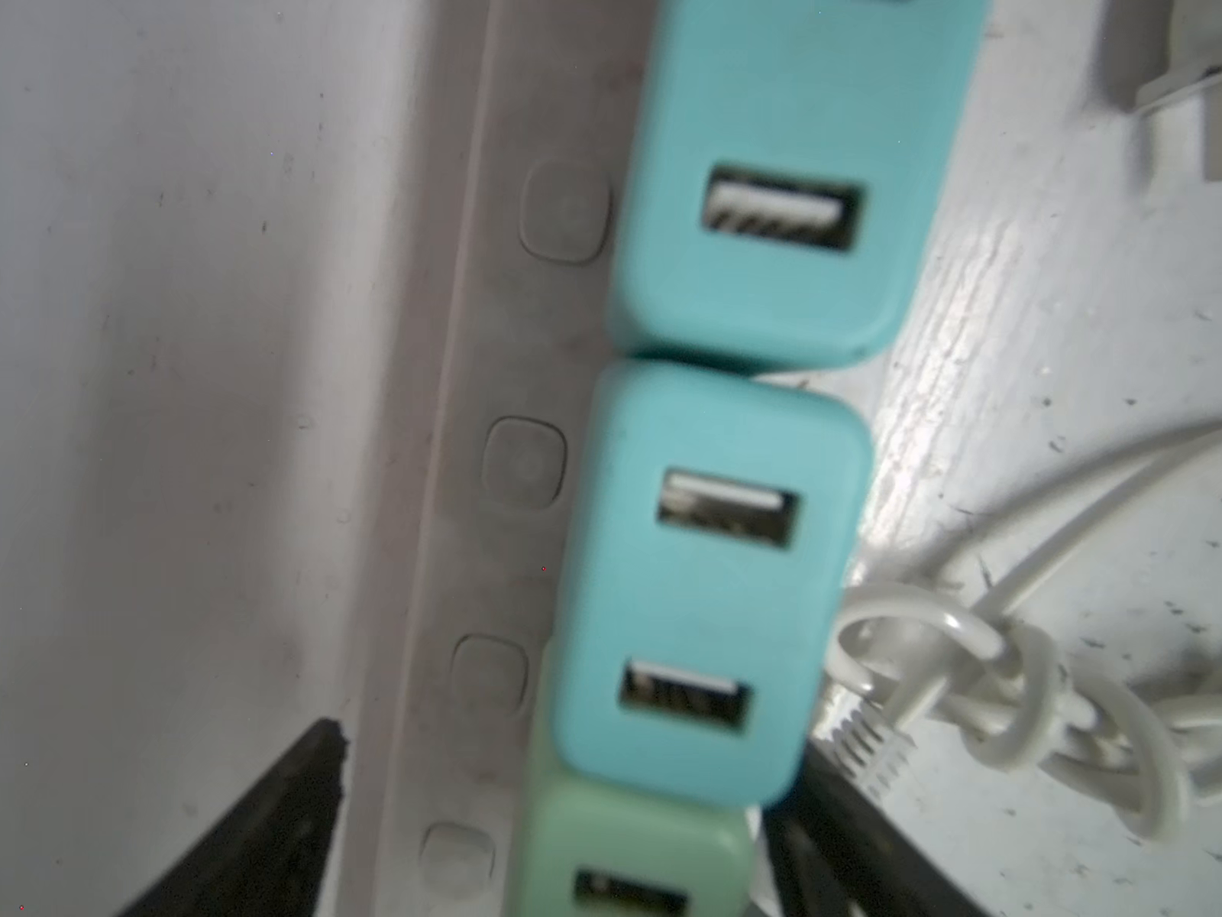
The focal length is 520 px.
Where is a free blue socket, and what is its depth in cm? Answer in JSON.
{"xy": [728, 466], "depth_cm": 4.8}
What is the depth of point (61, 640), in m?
0.15
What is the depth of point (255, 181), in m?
0.12
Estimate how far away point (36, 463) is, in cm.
14.3
